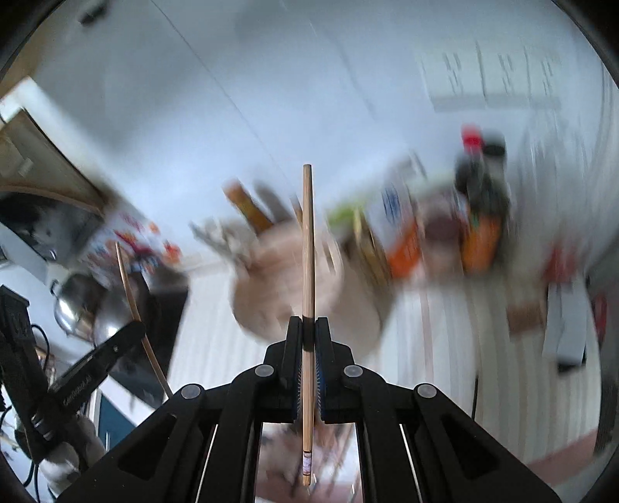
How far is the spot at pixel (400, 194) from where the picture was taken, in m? About 0.352 m from the camera.
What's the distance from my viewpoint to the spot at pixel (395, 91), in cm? It's 25.2 cm away.
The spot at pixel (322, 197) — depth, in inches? About 17.4 in from the camera.
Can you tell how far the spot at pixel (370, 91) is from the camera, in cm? About 25.8 cm.
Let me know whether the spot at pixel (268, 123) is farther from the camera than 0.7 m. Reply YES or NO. NO
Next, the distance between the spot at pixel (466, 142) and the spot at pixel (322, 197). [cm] About 28.8 cm.
